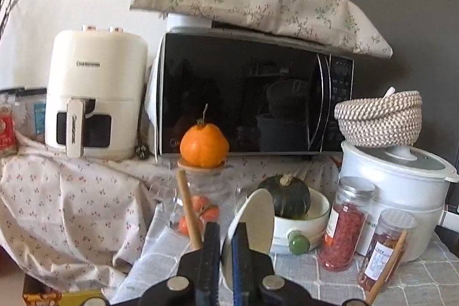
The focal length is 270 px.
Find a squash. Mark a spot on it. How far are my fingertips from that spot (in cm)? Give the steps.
Where the fingertips would meet: at (226, 233), depth ≈ 13.1 cm
Squash: at (203, 144), depth ≈ 41.7 cm
Ahead = object depth − fingertip depth = 41.7 − 13.1 = 28.6 cm
Right of the fingertips ≈ -3.6 cm
Down from the fingertips ≈ -6.5 cm
Straight-line distance = √(ahead² + right² + down²) = √(28.6² + (-3.6)² + (-6.5)²) = 29.5 cm
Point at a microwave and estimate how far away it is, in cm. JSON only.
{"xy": [271, 93], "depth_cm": 54.0}
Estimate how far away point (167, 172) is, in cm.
54.2
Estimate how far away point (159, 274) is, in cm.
35.2
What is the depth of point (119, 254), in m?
0.528
